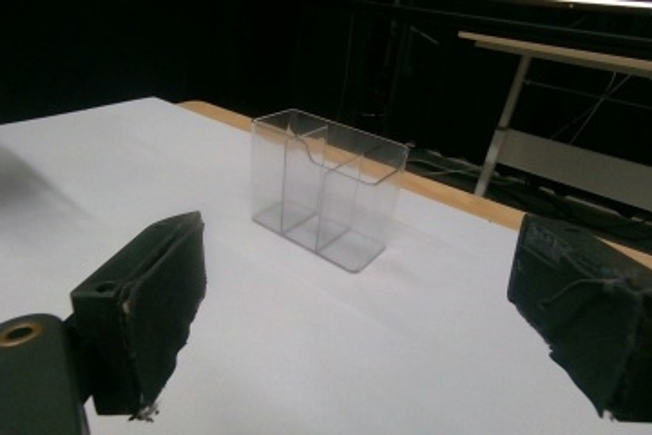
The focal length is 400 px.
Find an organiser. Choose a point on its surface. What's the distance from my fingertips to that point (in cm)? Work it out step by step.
Where the fingertips would meet: at (349, 240), depth ≈ 11.2 cm
Organiser: at (325, 185), depth ≈ 31.5 cm
Forward = object depth − fingertip depth = 31.5 − 11.2 = 20.3 cm
Right of the fingertips ≈ -0.3 cm
Down from the fingertips ≈ -3.1 cm
Straight-line distance = √(forward² + right² + down²) = √(20.3² + (-0.3)² + (-3.1)²) = 20.5 cm
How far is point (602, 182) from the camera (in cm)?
137.7
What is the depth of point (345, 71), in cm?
158.0
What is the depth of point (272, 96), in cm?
169.0
